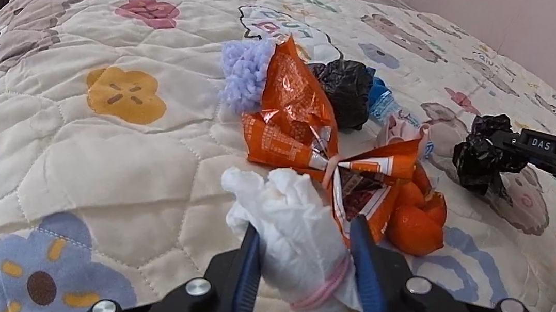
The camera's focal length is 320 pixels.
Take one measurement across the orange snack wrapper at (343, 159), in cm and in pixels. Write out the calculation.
True size ≈ 12.1 cm
Endpoints: (262, 97), (395, 200)
Size in the image = sqrt((395 - 262)^2 + (200 - 97)^2) = 168 px
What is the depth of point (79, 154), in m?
0.149
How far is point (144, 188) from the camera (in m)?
0.153
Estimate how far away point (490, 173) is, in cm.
27.9
